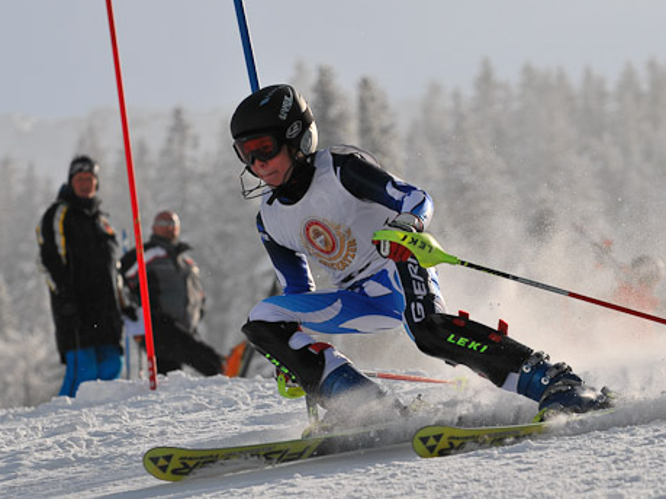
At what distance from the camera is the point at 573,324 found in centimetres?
1792

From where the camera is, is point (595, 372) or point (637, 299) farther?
point (637, 299)

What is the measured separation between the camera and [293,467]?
686 cm

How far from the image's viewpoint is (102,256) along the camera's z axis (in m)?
14.9

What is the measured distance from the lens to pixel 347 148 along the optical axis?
8315 millimetres

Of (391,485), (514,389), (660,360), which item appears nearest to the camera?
(391,485)

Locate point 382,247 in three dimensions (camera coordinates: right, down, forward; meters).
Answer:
(0.20, -0.01, 7.32)

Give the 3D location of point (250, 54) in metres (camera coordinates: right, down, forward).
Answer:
(-0.52, -1.22, 11.44)

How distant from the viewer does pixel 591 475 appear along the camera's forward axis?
5.05 m

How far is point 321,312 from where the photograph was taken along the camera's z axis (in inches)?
335

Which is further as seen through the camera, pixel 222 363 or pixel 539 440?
pixel 222 363

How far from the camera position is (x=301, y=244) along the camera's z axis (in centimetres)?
859

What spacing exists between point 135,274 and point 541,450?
11.9 meters

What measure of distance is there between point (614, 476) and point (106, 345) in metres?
10.4

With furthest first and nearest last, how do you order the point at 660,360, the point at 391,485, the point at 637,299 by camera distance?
the point at 637,299
the point at 660,360
the point at 391,485

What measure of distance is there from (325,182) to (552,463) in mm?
2889

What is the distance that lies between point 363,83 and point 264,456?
61.6m

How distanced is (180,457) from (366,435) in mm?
851

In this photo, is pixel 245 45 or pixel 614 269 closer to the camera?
pixel 245 45

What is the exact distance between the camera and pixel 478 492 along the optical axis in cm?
497

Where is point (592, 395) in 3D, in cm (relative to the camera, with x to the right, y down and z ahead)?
(100, 56, 703)

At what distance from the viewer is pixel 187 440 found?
9112 millimetres

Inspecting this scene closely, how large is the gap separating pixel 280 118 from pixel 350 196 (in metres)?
0.46
